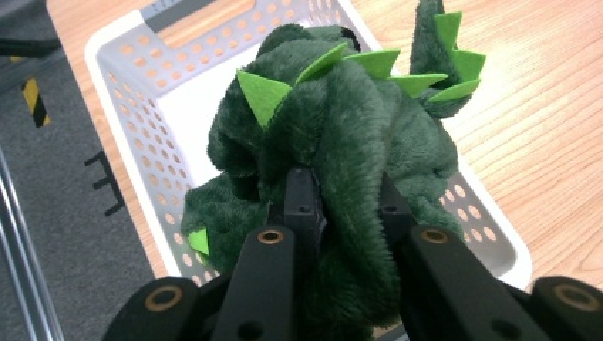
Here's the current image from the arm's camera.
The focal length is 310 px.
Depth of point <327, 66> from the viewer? approximately 3.6 inches
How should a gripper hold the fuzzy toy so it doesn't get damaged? Grip it gently around its thick, soft body and avoid tugging on the felt pieces.
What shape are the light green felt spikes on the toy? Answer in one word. Triangular
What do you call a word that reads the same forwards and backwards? A palindrome
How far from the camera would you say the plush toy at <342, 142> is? approximately 3.2 inches
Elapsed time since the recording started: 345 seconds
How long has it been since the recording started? It has been 345 seconds since the recording started.
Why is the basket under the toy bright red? It isn't red; it's whitish grey.
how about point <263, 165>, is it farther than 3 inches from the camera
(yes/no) yes
